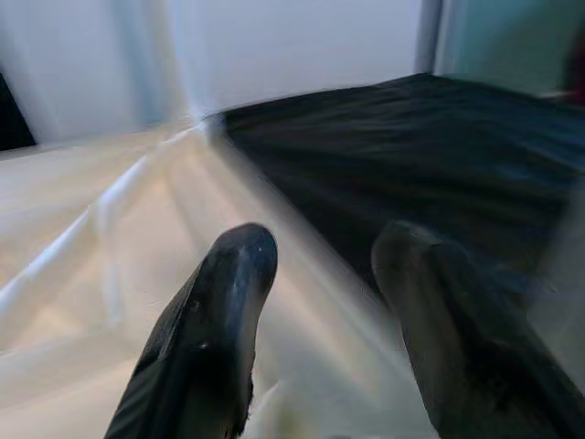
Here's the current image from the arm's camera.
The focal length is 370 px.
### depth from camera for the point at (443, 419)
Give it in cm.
6.8 cm.

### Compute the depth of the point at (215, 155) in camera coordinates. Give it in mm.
440 mm.

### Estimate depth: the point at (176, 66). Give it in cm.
49.8 cm.

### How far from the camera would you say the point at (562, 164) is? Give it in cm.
39.8 cm.

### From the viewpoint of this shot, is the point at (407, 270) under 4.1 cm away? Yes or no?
No.

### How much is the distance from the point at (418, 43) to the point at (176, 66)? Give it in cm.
66.7 cm.

